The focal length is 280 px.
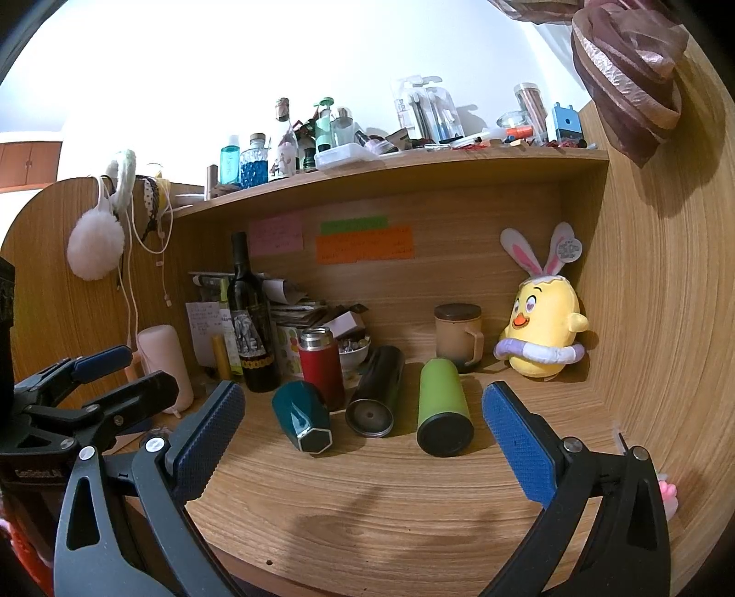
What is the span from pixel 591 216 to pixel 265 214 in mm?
654

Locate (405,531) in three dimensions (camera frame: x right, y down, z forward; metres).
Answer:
(0.040, 0.207, 0.196)

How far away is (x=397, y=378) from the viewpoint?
1.398 ft

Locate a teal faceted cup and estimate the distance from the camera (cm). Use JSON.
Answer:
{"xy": [301, 418], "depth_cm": 31.9}

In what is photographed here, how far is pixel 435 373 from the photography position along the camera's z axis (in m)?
0.394

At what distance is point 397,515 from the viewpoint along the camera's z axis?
0.218 metres

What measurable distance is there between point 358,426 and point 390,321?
0.285 meters

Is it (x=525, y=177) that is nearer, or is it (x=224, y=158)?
(x=525, y=177)

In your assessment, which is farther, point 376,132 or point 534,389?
point 376,132

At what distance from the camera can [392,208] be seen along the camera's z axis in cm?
55.1

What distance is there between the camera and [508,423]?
0.275 ft

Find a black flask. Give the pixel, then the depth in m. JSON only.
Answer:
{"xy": [377, 391], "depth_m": 0.365}

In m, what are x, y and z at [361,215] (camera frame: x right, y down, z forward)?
(-0.001, -0.187, 0.571)

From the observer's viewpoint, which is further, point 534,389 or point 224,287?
point 224,287

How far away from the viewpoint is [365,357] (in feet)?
1.845

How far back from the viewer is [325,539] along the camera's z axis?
19.3 cm

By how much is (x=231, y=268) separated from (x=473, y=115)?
68.5cm

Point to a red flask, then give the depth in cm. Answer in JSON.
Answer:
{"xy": [322, 363], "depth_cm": 40.7}

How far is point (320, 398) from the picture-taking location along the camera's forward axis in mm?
366

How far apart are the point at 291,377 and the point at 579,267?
60.1 cm

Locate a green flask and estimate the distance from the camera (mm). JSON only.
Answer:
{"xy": [442, 407], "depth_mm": 298}
